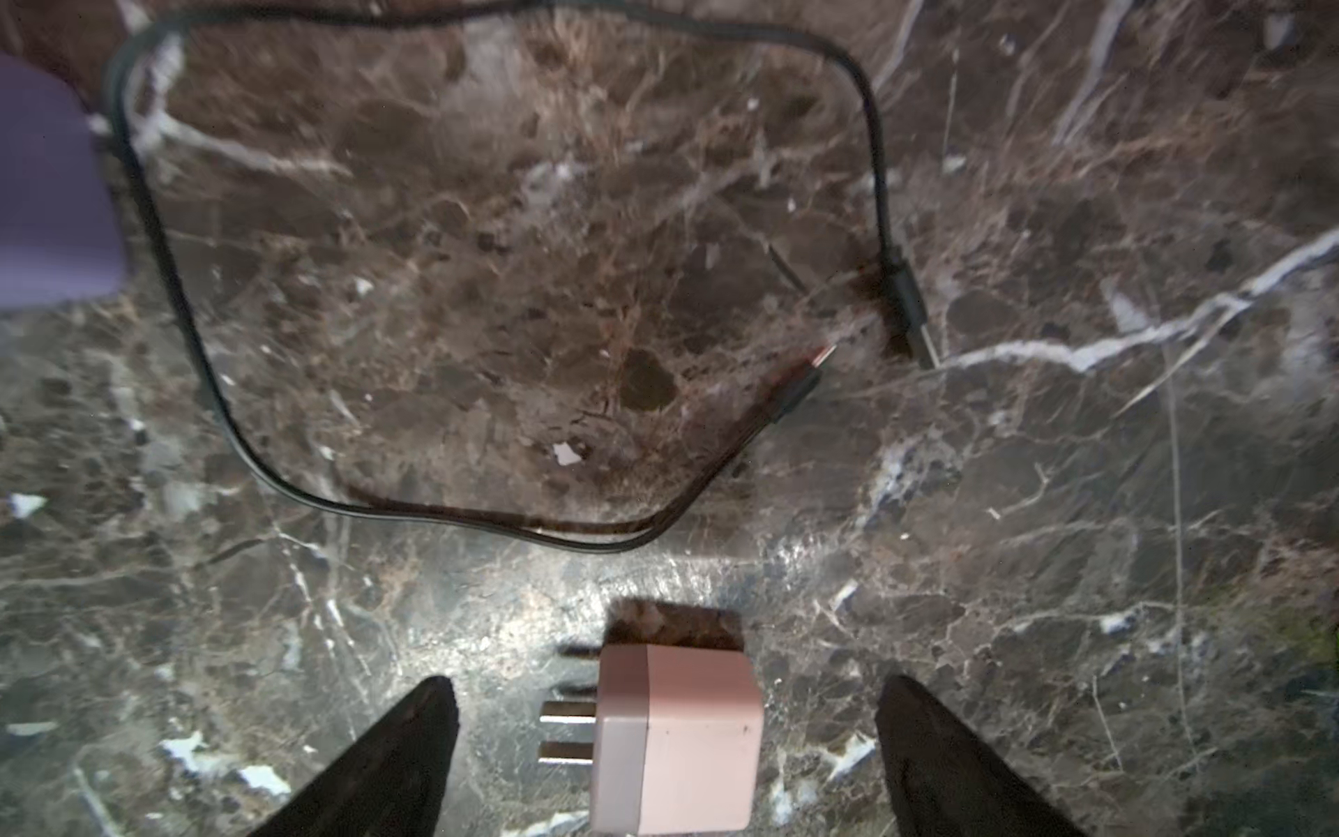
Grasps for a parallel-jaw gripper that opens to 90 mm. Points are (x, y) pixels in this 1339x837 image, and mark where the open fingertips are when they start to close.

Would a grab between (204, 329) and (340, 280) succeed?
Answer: No

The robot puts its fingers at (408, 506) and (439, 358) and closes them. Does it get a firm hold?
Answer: No

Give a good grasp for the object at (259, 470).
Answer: [[252, 504], [341, 462]]

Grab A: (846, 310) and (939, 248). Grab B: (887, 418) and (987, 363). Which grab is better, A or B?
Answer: A

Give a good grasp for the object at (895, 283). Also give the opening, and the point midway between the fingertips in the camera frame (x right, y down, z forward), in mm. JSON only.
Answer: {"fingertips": [[859, 342], [951, 290]], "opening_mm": 29, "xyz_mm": [69, -30, 134]}

